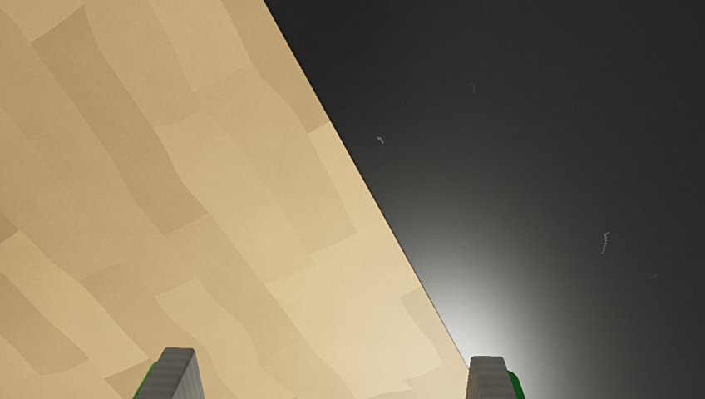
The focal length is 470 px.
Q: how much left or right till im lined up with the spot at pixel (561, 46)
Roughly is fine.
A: 61 millimetres to the right
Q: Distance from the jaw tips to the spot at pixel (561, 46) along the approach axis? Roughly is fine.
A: 78 millimetres
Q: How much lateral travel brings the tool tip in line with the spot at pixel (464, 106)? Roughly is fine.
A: 34 millimetres to the right
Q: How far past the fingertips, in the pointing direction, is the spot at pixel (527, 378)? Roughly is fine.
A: 78 millimetres
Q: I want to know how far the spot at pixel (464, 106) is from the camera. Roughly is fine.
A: 142 millimetres
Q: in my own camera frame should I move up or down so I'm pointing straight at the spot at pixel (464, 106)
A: Up
